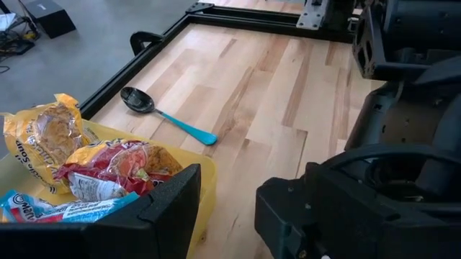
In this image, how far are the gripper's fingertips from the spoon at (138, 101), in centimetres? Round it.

35 cm in a straight line.

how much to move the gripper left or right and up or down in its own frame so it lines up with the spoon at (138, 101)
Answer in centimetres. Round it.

Move the gripper 17 cm left and 3 cm down.

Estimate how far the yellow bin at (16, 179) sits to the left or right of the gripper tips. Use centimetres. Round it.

Maybe 28 cm left.

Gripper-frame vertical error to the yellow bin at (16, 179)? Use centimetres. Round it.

It's 10 cm down in the gripper's frame.

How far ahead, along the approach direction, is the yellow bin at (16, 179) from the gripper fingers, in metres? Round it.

Approximately 0.16 m.

